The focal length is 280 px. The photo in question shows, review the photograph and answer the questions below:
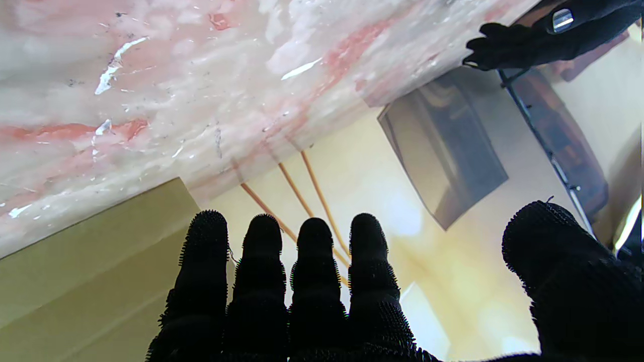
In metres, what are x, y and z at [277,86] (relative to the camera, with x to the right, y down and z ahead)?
(-0.038, -0.092, 0.259)

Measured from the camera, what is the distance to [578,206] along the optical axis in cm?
96.9

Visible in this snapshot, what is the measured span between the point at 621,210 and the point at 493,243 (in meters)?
1.290

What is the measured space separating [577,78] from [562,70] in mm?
119

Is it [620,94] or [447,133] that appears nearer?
[447,133]

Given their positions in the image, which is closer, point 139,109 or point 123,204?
point 139,109

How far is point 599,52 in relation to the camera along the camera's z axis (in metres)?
1.650

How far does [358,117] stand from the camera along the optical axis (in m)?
0.703

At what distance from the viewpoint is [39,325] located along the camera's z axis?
231mm

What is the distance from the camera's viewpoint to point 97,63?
0.126m

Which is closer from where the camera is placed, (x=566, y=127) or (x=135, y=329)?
(x=135, y=329)

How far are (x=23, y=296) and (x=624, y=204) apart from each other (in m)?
2.293

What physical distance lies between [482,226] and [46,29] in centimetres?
94.7

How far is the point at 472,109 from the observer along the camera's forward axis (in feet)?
2.852

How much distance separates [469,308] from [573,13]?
2.251 ft

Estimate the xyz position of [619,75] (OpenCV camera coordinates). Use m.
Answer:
(1.880, -0.682, 1.676)

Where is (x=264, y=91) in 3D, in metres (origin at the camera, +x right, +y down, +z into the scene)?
(-0.049, -0.085, 0.252)

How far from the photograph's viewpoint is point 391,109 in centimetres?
76.5

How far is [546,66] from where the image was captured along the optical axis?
1.483 m

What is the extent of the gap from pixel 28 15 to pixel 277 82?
0.579ft

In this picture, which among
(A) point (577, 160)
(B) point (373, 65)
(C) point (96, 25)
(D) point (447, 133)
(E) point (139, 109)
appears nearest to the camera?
(C) point (96, 25)

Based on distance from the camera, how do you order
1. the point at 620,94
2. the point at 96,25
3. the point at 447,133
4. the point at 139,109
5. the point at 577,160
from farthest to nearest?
1. the point at 620,94
2. the point at 577,160
3. the point at 447,133
4. the point at 139,109
5. the point at 96,25

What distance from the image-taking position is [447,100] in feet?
2.751
